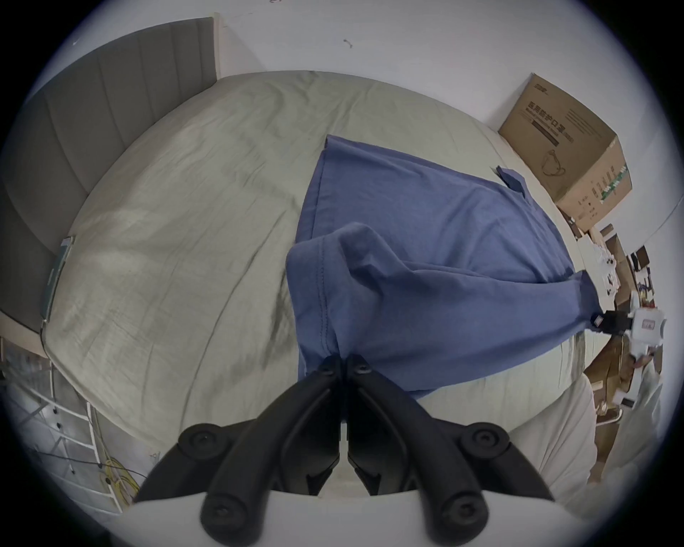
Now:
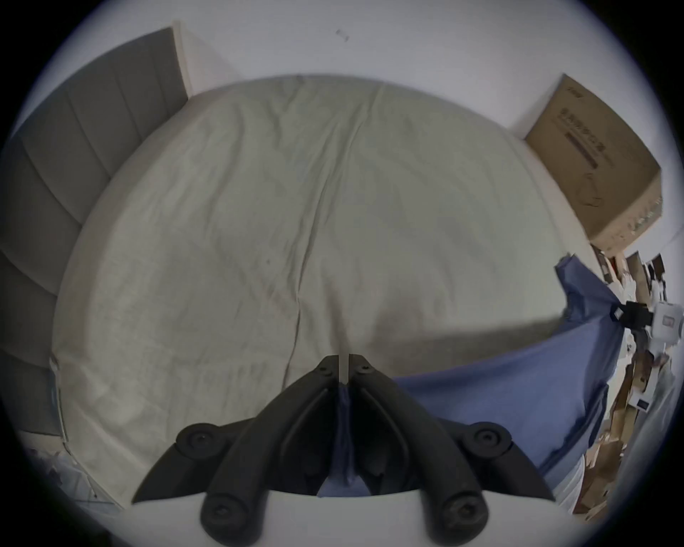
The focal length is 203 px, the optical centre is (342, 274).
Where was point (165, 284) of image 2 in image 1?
[236, 145]
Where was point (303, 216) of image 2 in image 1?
[330, 126]
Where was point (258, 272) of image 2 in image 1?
[305, 140]
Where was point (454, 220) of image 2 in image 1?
[420, 142]
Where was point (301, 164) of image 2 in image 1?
[326, 109]
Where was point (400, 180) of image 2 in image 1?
[386, 122]
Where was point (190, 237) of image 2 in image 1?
[256, 129]
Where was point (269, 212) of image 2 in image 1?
[309, 123]
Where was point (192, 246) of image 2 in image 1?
[259, 131]
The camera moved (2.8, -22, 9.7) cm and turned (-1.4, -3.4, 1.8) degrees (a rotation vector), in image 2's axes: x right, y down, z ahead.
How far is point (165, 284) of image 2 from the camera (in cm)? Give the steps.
In image 1: (236, 145)
Lens distortion: too large to triangulate
Estimated depth ~ 16.3 cm
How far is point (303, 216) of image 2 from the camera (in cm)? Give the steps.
In image 1: (330, 126)
Lens distortion: too large to triangulate
Estimated depth ~ 20.8 cm
